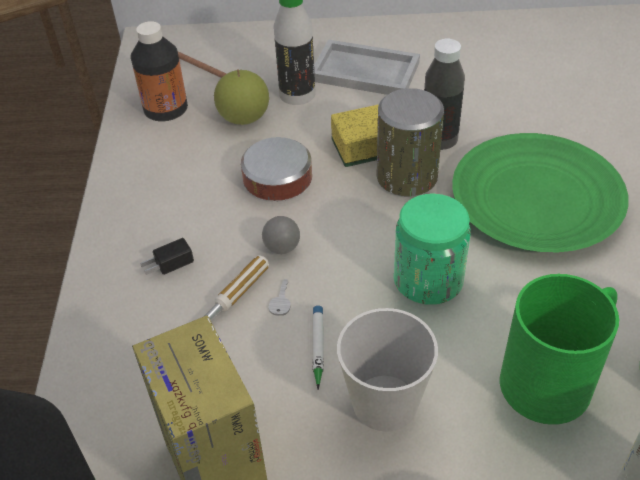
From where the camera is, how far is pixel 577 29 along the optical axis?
3.976 feet

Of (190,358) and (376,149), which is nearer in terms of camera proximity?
(190,358)

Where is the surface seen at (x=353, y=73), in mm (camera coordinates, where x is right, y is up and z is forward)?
(47, 232, 1153)

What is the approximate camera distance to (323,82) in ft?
3.749

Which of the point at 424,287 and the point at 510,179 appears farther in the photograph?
the point at 510,179

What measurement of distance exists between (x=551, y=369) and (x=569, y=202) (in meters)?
0.311

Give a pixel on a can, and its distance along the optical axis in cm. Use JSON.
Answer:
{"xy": [276, 169], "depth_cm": 97.5}

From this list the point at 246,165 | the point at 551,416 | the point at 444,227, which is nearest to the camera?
the point at 551,416

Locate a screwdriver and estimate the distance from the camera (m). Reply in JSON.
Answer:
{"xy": [238, 286], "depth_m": 0.877}

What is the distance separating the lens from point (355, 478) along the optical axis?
0.743m

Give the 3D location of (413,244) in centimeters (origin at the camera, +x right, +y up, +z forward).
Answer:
(9.2, -0.4, 81.4)

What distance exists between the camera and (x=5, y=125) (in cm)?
254.5

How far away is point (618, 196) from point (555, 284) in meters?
0.251

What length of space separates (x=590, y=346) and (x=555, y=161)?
30.2 cm

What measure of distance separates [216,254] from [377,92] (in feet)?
1.144

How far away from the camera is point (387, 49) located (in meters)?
1.169

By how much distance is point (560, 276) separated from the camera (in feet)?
2.449

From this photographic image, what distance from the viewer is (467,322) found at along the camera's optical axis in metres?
0.856

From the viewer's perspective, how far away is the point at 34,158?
7.986ft
